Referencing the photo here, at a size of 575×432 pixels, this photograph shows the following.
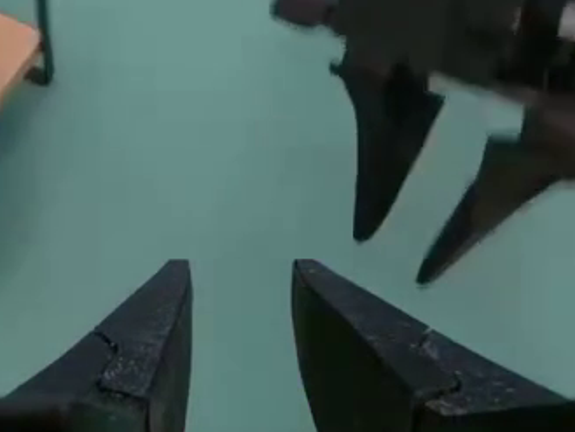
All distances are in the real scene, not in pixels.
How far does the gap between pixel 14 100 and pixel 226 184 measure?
0.15 meters

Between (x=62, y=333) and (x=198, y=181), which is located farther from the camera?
(x=198, y=181)

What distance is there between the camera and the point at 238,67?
422 mm

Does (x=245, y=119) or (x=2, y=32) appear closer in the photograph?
(x=2, y=32)

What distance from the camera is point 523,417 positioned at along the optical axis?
4.9cm

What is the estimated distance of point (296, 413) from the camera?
0.33 m

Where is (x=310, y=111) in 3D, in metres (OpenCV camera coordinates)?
(0.015, -0.078, 0.424)

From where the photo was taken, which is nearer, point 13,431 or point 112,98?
point 13,431

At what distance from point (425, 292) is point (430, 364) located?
0.33 meters

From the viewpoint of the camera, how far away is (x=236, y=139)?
0.39m

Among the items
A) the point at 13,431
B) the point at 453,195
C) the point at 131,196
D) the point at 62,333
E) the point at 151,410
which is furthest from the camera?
the point at 453,195

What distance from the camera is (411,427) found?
0.07 metres

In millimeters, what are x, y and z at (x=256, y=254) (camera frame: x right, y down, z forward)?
(-21, 24, 360)

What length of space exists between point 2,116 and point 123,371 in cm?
34.0

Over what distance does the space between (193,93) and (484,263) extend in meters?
0.23

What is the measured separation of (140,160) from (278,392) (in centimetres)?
16.7

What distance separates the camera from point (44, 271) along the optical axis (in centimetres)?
31.3

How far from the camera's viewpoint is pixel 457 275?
40.2 centimetres

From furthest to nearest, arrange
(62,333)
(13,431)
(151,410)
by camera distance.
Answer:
(62,333), (151,410), (13,431)

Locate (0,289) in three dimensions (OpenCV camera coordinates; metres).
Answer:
(-0.162, 0.042, 0.301)

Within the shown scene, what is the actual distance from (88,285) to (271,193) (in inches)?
5.33

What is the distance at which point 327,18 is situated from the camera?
9.51 inches

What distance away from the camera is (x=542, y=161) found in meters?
0.21
